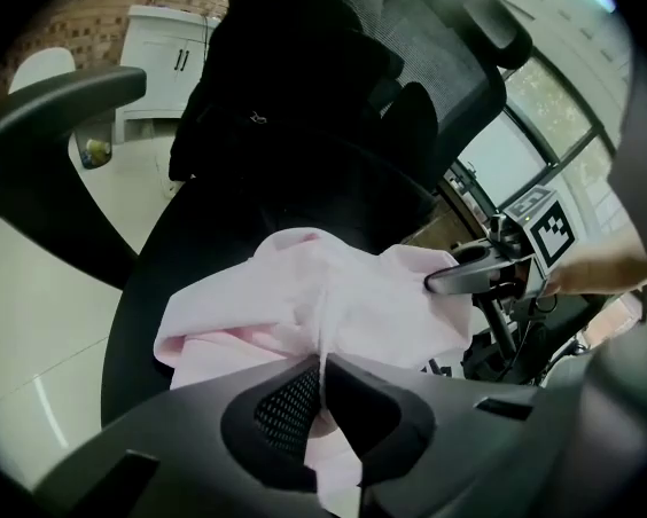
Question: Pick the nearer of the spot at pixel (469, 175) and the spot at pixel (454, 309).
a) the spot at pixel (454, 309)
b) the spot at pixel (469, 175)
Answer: a) the spot at pixel (454, 309)

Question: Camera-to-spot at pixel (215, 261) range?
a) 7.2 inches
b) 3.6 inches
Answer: a) 7.2 inches

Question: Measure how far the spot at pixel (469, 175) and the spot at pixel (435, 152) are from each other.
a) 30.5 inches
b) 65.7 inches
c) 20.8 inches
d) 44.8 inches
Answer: b) 65.7 inches

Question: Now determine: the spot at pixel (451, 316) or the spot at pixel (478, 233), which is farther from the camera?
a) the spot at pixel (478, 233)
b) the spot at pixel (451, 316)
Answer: a) the spot at pixel (478, 233)

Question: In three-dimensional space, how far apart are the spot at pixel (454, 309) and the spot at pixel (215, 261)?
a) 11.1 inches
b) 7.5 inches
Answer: a) 11.1 inches

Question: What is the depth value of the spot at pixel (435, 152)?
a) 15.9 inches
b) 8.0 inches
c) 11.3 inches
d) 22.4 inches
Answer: c) 11.3 inches

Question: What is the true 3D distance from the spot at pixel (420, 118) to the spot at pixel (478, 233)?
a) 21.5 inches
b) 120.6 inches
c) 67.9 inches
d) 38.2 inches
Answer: d) 38.2 inches

